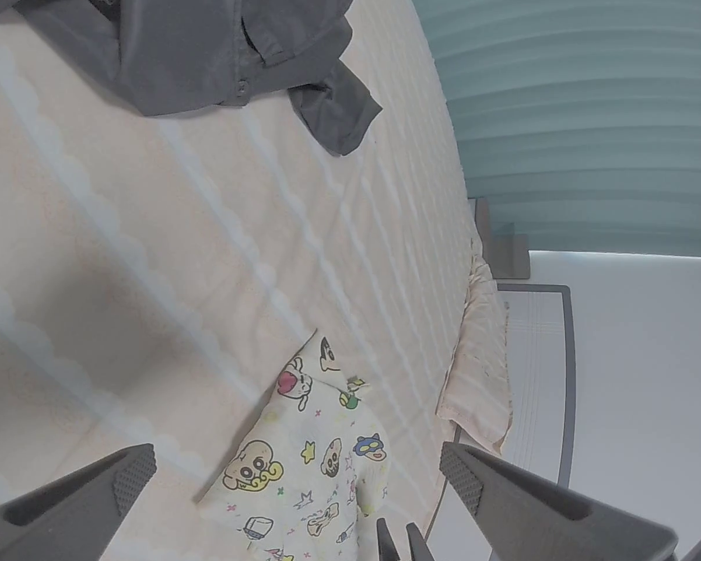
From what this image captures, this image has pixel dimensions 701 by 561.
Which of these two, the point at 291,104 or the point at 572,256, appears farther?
the point at 572,256

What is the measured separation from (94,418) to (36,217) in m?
0.118

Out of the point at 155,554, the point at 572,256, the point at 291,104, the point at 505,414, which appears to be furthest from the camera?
the point at 572,256

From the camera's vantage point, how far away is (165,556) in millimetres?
144

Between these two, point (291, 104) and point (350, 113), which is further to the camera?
point (350, 113)

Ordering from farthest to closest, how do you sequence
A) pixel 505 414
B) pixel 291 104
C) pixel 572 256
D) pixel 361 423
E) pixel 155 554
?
1. pixel 572 256
2. pixel 505 414
3. pixel 361 423
4. pixel 291 104
5. pixel 155 554

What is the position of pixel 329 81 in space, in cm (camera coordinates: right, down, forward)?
(-1.6, -21.4, 29.6)

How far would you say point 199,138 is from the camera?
0.644 ft

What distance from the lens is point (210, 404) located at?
0.648 feet

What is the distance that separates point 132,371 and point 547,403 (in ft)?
4.466

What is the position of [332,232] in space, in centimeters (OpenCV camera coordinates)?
(-2.0, -5.5, 34.3)

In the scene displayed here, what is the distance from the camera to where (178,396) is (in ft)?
0.574

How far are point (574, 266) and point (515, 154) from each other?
2.241 ft

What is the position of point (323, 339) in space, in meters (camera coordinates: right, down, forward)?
(-0.027, 0.061, 0.307)

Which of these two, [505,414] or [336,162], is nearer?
[336,162]

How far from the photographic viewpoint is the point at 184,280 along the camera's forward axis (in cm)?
18.5

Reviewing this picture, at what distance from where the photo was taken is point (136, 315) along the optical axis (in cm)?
15.3

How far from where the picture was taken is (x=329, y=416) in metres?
0.277

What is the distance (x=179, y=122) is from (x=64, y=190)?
0.097 metres

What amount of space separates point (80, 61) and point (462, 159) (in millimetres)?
1637

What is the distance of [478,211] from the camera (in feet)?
5.385

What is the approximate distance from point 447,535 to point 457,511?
0.091 metres

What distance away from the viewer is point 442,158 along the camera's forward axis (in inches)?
34.43
